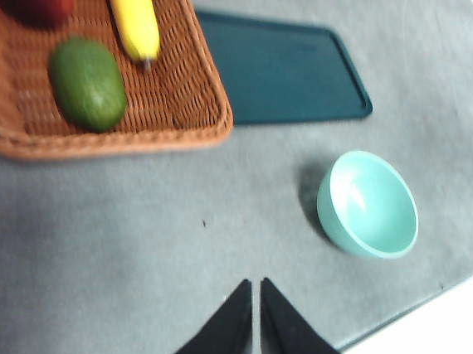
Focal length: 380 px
| hand-frame displacement to the avocado located at <89, 84> (cm) | left by 12.9 / up by 5.2 / forward by 19.7 |
| the banana located at <137, 29> up/down from approach axis (gripper frame) (cm) | up by 9.6 |
| the banana located at <137, 29> observed depth (cm) | 35.1 |
| the banana located at <137, 29> horizontal side vs hand | left |
